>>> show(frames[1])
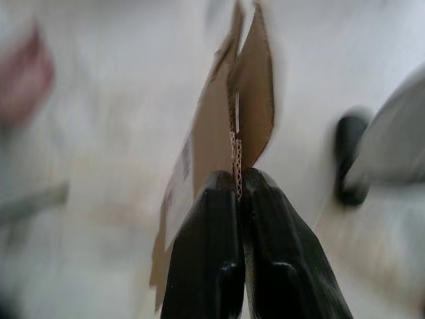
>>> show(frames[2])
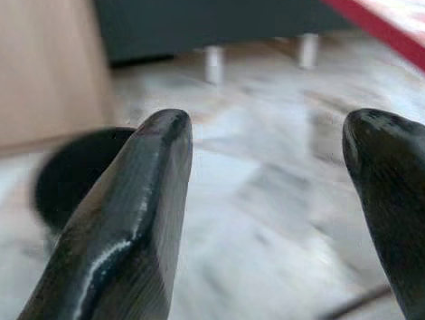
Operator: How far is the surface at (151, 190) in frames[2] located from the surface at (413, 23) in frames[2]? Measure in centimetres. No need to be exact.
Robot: About 28 cm, straight-line.
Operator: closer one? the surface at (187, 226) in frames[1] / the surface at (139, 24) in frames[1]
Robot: The surface at (187, 226) in frames[1] is closest.
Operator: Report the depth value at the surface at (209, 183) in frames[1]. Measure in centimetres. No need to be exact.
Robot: I'd say 8 cm.
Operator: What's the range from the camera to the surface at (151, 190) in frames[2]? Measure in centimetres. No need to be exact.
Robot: Approximately 6 cm.
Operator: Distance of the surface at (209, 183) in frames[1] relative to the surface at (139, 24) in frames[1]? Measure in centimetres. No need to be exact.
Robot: Estimated: 80 cm.
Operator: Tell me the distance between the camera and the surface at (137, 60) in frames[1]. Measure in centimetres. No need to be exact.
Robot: Close to 75 cm.
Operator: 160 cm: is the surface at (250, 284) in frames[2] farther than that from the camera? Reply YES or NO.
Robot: NO
